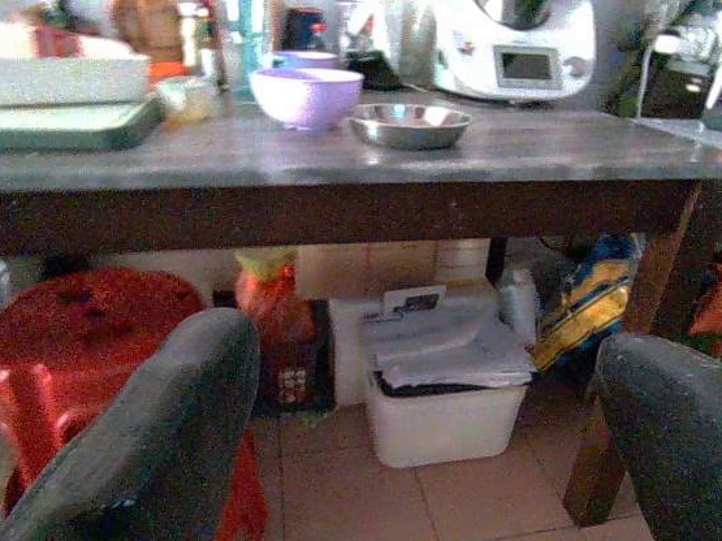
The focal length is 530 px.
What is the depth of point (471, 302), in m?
1.149
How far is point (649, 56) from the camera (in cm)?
100.5
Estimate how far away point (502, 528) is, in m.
0.994
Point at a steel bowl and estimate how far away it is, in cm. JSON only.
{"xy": [405, 130], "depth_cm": 56.6}
